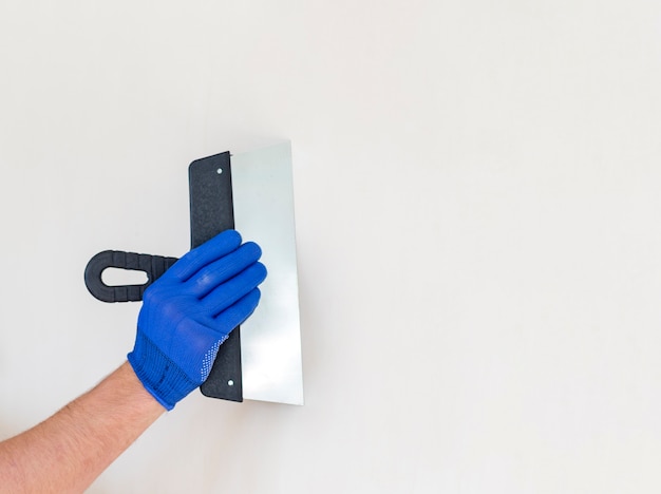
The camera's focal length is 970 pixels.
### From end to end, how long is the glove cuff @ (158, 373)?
about 3.3 inches

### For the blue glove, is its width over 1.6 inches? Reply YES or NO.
YES

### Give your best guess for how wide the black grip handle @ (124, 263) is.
about 2.2 inches

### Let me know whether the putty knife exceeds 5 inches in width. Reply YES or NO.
YES

